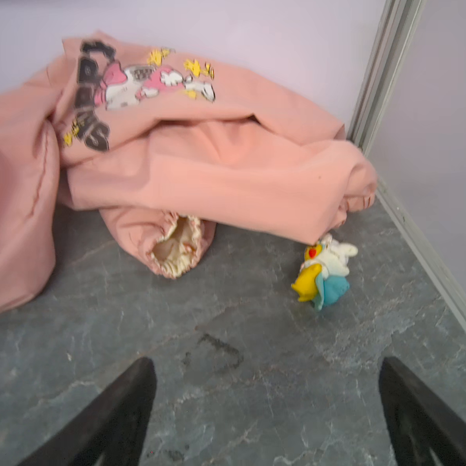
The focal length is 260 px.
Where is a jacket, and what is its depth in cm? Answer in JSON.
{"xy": [196, 174], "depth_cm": 24.7}
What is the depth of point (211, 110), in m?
0.284
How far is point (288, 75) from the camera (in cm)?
40.7
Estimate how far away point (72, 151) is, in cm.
29.1
